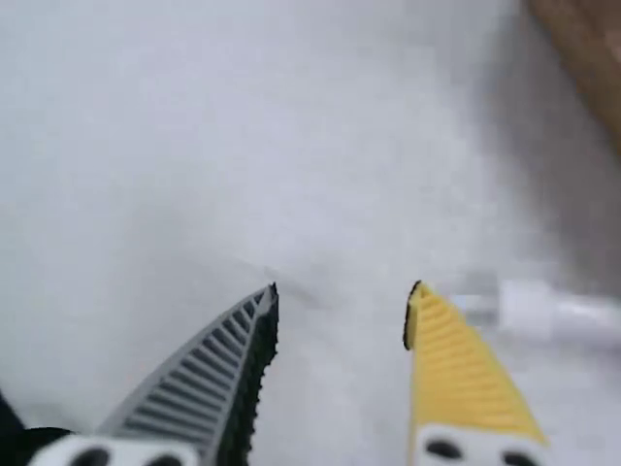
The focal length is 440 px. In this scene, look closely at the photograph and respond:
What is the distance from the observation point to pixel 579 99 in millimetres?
167

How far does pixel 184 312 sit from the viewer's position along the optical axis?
9.09 inches

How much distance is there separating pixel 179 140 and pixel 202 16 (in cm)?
6.5

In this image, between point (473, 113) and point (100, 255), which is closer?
point (473, 113)

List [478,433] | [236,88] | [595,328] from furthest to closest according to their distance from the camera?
[236,88]
[595,328]
[478,433]

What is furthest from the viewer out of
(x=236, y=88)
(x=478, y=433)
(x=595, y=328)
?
(x=236, y=88)

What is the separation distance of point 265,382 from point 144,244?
10.1cm

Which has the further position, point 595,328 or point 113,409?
point 113,409

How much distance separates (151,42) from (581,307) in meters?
0.24

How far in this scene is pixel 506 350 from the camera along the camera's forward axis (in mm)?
175

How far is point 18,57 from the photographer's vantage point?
0.28 metres

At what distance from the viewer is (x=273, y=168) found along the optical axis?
0.21 m

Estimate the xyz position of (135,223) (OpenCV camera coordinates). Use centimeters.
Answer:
(-9.8, -0.6, 24.5)

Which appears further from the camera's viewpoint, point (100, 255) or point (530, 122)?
point (100, 255)

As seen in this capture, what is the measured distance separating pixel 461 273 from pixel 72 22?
0.865 ft

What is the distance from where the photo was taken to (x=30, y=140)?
0.28 meters

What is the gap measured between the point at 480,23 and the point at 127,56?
0.19 m

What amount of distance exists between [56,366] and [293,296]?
16.1 cm

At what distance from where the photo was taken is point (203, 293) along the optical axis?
22.7cm

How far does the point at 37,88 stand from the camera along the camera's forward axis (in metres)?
0.27

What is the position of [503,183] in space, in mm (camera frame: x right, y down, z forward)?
(78, -20, 177)

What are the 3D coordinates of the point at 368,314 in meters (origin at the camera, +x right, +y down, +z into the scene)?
(0.026, 0.036, 0.196)

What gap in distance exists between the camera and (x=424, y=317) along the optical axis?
11.6cm
